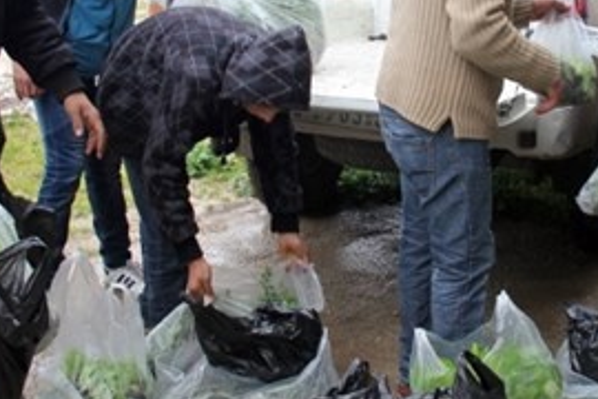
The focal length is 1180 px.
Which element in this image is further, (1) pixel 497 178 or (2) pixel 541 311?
(1) pixel 497 178

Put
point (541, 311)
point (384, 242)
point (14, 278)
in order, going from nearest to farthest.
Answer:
point (14, 278), point (541, 311), point (384, 242)

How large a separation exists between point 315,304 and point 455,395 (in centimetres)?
87

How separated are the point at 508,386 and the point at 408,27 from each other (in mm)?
1051

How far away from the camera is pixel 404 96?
3372mm

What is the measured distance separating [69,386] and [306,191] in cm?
291

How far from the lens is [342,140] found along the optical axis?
4828mm

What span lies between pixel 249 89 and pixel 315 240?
9.26 feet

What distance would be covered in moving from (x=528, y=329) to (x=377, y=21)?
2.54 metres

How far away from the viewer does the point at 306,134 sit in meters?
4.77

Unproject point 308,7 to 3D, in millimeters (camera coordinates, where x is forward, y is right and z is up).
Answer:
(4842, 43, 788)

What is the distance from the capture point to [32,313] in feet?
9.39

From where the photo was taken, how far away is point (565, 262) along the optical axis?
5467mm

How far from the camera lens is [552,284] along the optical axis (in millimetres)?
5186

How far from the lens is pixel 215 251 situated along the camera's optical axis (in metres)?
5.67

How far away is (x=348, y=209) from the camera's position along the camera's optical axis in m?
6.36

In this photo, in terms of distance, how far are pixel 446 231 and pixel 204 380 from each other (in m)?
0.82

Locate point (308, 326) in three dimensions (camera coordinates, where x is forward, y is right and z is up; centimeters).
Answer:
(338, 3, -36)

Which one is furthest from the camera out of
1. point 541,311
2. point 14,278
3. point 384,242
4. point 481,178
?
point 384,242

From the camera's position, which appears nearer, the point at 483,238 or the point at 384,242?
the point at 483,238

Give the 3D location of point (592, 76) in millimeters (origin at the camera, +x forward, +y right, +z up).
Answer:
(3997, 1015, 426)

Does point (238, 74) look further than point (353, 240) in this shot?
No

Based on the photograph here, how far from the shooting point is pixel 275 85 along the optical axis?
310cm
